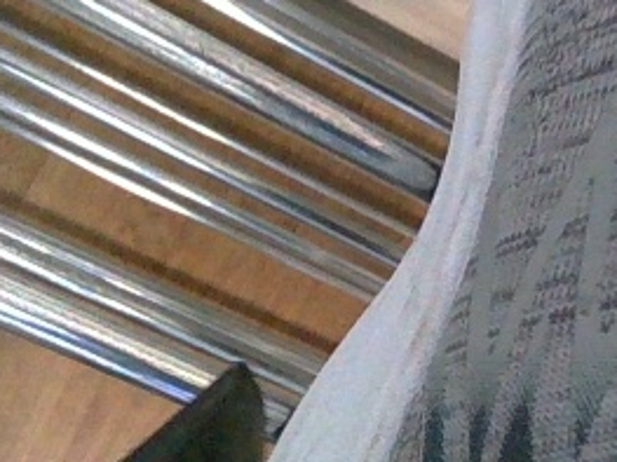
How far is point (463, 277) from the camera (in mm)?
137

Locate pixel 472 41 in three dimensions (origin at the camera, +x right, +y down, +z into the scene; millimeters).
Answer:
(30, -35, 169)

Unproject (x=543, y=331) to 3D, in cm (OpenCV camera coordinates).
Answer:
(2.9, 1.3, 11.5)

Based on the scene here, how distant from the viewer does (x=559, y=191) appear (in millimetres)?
126

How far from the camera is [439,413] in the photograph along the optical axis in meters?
0.125

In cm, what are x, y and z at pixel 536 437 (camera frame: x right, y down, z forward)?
(2.7, 2.4, 10.7)

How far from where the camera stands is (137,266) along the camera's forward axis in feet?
2.269

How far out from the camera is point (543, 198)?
0.129 m

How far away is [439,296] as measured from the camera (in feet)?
0.460

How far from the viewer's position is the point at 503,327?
12.2cm

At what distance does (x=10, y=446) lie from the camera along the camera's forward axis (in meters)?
0.675

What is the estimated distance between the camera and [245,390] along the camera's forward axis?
0.097 m
